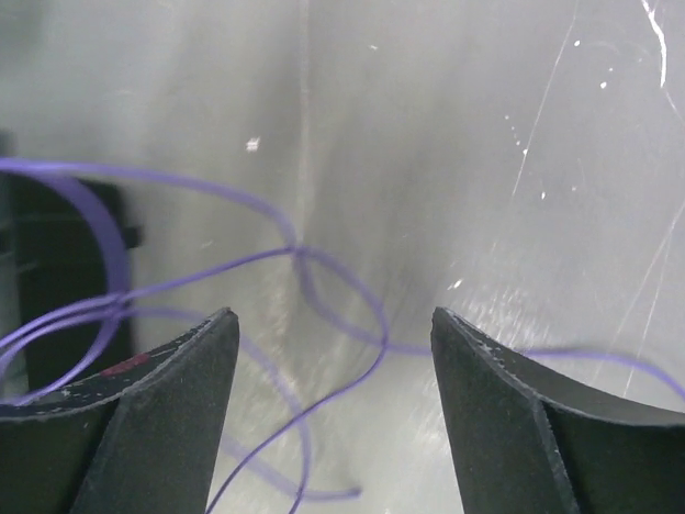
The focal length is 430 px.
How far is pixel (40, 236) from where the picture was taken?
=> 150 millimetres.
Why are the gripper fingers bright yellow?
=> They aren't yellow; they're dark grey or black.
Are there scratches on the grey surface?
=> Yes, the grey surface has light scratches.
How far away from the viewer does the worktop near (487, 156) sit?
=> 189 millimetres.
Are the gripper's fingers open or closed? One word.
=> Open
